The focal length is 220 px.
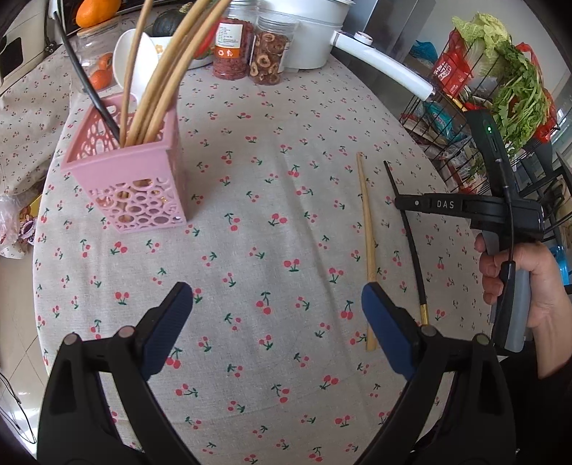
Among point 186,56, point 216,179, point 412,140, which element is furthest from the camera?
point 412,140

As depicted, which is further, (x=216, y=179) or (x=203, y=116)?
(x=203, y=116)

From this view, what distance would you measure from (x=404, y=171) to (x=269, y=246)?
0.782 feet

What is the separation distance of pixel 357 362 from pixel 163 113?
0.783ft

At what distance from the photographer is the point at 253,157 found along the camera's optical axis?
0.763 ft

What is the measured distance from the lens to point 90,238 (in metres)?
0.149

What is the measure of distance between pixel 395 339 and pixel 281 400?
121 millimetres

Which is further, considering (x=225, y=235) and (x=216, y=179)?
(x=216, y=179)

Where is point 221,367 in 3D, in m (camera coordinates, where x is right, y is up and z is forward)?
(-0.048, -0.104, 0.142)

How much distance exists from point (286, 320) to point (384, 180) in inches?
8.53

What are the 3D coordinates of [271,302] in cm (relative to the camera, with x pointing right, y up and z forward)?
(-1.2, -5.7, 17.4)

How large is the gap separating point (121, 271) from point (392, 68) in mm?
478

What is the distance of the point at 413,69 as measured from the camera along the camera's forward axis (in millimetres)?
1614

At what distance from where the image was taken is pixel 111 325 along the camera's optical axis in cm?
12.8

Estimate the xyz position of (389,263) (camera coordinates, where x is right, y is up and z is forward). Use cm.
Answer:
(11.0, -3.3, 21.7)

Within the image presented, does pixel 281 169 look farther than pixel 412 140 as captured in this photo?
No

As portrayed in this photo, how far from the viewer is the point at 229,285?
0.171m

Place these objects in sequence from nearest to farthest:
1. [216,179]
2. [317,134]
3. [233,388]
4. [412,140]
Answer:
[233,388]
[216,179]
[317,134]
[412,140]

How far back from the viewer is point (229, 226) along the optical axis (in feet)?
0.633

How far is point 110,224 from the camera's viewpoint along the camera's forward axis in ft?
0.529

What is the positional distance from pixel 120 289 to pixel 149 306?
0.102ft

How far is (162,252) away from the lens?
167 millimetres

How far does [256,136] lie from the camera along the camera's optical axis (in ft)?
0.808
